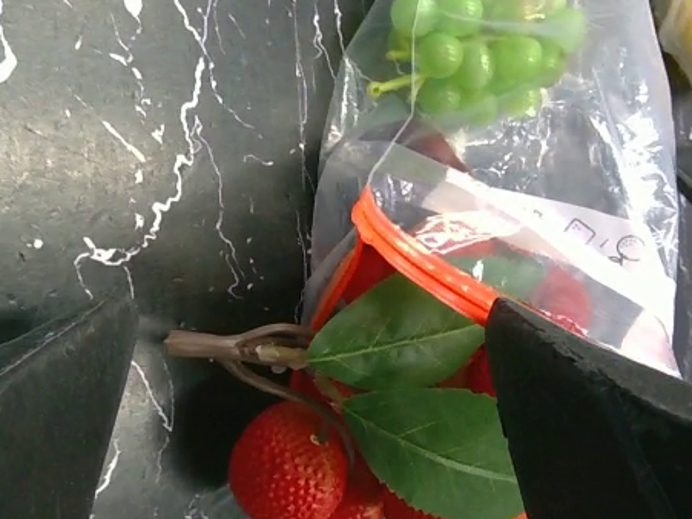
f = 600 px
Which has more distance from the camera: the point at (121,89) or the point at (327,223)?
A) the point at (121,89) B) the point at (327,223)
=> B
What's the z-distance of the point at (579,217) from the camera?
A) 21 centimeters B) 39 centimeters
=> A
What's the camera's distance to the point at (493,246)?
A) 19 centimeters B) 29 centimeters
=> A
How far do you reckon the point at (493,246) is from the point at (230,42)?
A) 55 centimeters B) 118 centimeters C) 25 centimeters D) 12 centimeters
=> D
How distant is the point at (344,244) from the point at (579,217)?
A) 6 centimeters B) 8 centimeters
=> B
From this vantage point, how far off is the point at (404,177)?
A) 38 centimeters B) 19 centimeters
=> B
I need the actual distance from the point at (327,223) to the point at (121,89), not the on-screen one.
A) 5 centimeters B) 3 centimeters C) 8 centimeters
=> C
